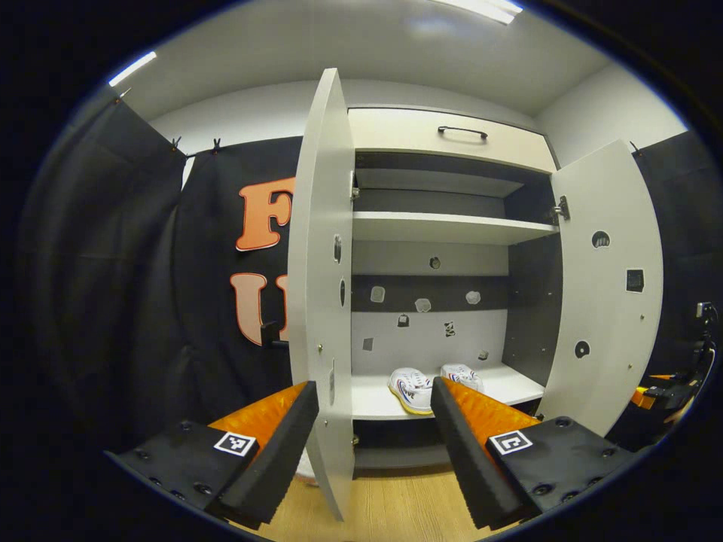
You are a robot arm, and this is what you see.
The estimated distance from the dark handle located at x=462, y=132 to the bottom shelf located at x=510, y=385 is 753 mm.
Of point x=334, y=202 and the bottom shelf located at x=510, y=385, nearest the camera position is point x=334, y=202.
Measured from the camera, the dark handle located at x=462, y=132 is 457 mm away.
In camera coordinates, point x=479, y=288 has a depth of 703 mm.
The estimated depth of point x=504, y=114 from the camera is 1067 mm.
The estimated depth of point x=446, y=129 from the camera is 461 mm.
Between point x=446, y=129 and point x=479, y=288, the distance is 543 mm.
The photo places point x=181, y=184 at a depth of 902 mm.
